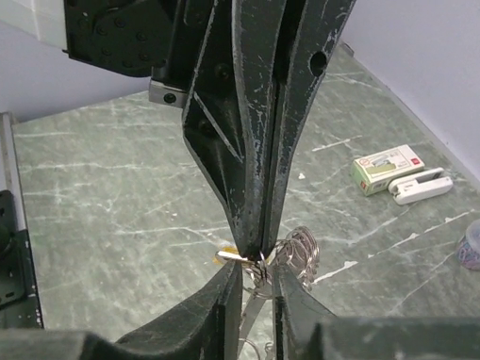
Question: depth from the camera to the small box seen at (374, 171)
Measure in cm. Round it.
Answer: 61 centimetres

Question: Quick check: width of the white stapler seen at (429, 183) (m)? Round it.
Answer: 0.04 metres

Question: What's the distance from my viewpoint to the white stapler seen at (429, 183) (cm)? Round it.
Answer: 61 centimetres

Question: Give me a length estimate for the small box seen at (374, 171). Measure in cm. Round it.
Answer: 12 centimetres

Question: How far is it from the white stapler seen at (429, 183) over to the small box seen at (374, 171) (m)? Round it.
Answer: 0.09 metres

